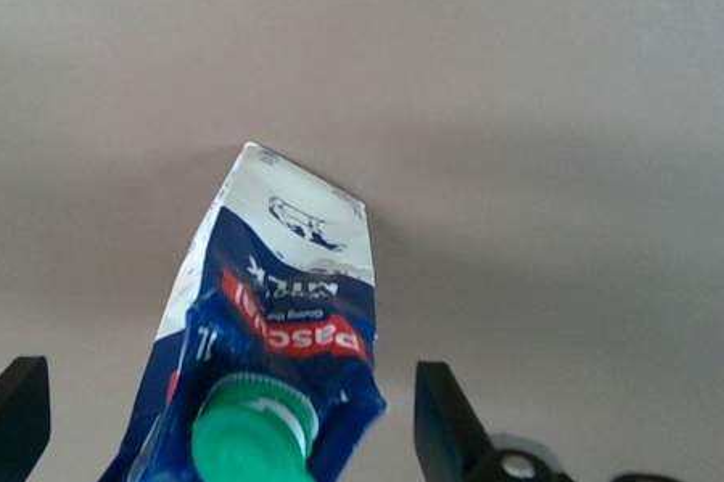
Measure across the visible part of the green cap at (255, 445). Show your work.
Actual span ~ 2.9 cm
Edges: (195, 422), (304, 464)
Span in the image = sqrt((304 - 195)**2 + (464 - 422)**2) = 117 px
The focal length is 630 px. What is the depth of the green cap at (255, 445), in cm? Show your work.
Depth = focal length * actual span / span in the image = 630 * 2.9 / 117 = 15.6 cm
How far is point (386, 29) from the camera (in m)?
0.32
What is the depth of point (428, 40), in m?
0.32
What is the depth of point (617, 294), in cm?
34.2
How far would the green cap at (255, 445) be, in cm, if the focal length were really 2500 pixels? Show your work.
Depth = focal length * actual span / span in the image = 2500 * 2.9 / 117 = 62.0 cm
